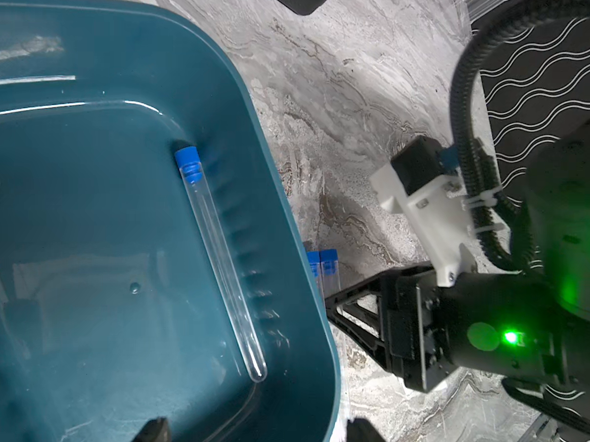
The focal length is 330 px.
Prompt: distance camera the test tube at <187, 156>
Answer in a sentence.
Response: The z-distance from the camera to the test tube at <187, 156> is 8.7 inches.

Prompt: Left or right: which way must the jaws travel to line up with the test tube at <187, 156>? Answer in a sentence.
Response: To reach the test tube at <187, 156>, the hand has to go left.

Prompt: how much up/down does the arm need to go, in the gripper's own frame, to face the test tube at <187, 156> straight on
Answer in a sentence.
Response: Aligning the fingers with the test tube at <187, 156>, as seen in the wrist camera, takes a vertical move of 1.7 inches up.

